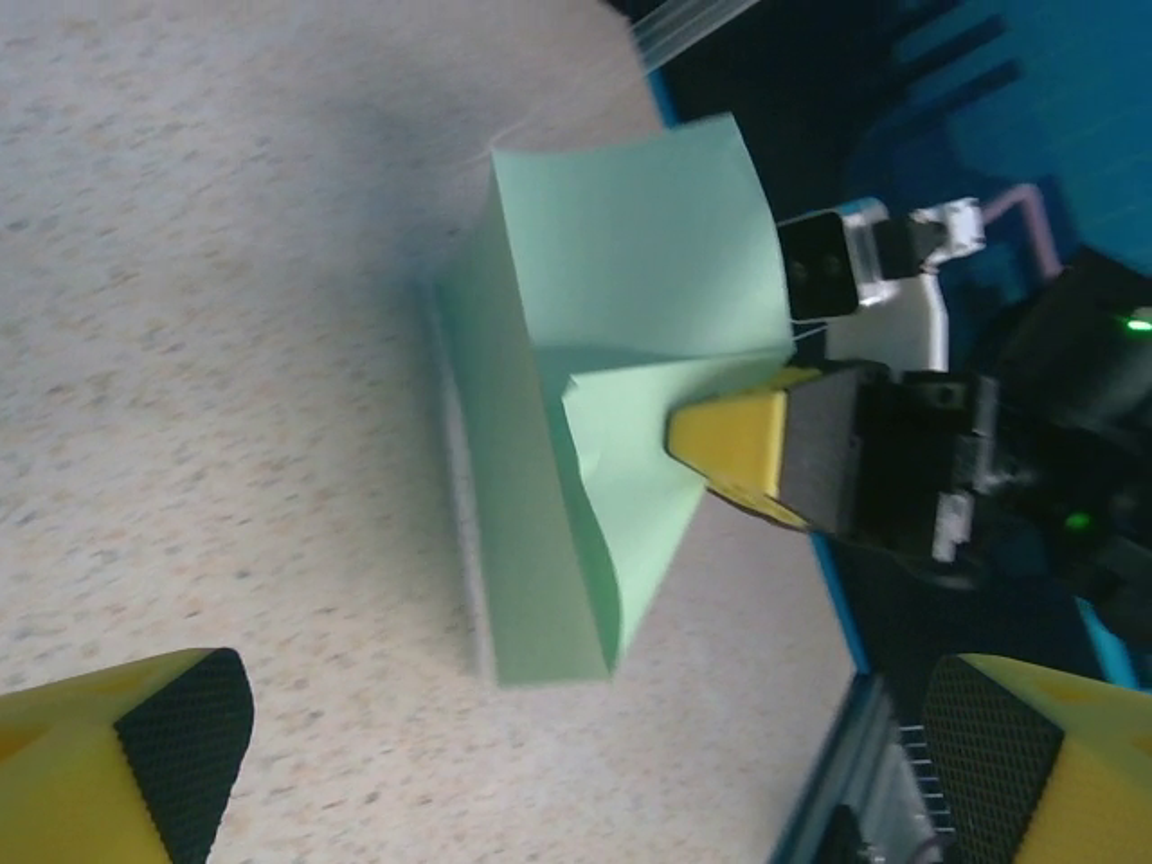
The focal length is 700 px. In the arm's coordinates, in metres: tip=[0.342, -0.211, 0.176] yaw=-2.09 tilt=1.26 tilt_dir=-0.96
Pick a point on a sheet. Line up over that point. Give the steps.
Sheet: pixel (594, 306)
Going straight down, the gripper lands at: (78, 767)
Offset right in the image ≈ 0.069 m
Offset up in the image ≈ 0.144 m
Image right, in the arm's axes = (cos(yaw), sin(yaw)) = (cos(-2.09), sin(-2.09)) = (-0.496, -0.868)
Image up, in the arm's axes = (-sin(yaw), cos(yaw)) = (0.868, -0.496)
Move = offset right × image right + offset up × image up = 0.069 × (-0.496, -0.868) + 0.144 × (0.868, -0.496) = (0.091, -0.131) m
Target = tip + move = (0.342, -0.211) + (0.091, -0.131) = (0.433, -0.342) m
Length of the move = √(0.091² + (-0.131)²) = 0.160 m
Lined up to begin with (within 0.02 m)? 0.160 ≥ 0.02, so no
